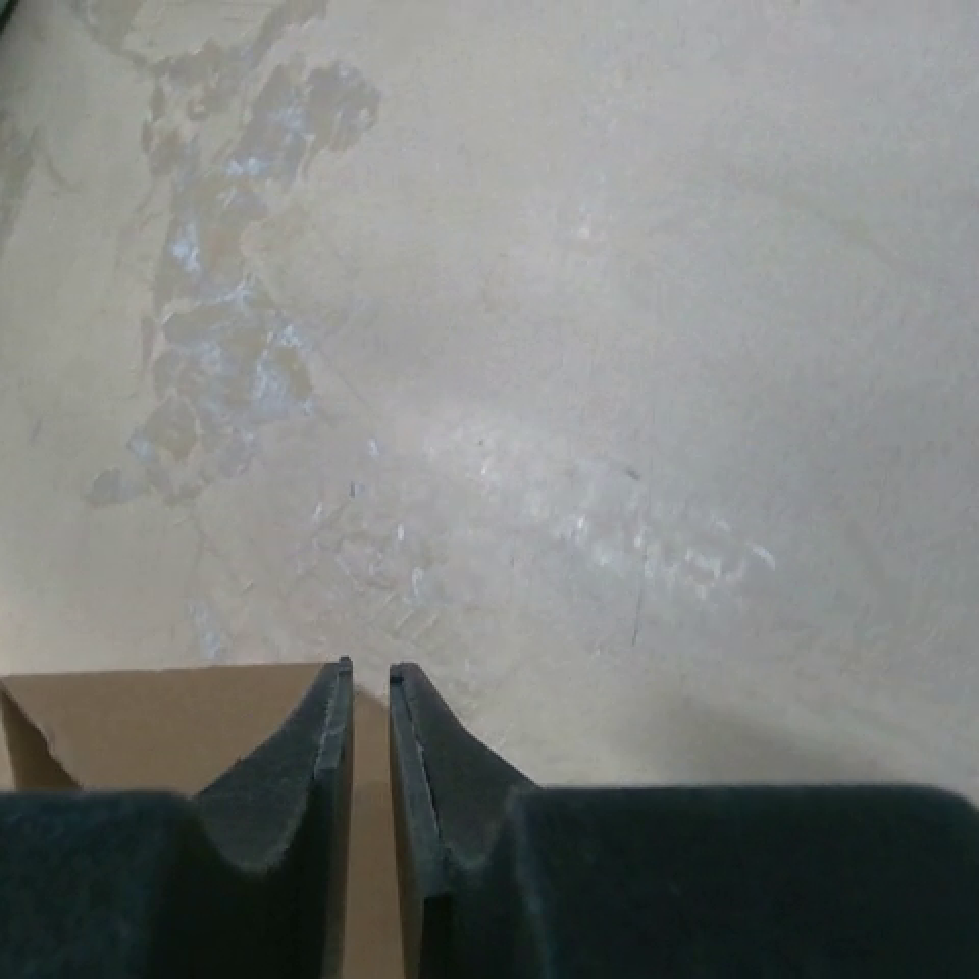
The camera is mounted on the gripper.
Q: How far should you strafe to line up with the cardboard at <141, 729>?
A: Left: 46 millimeters
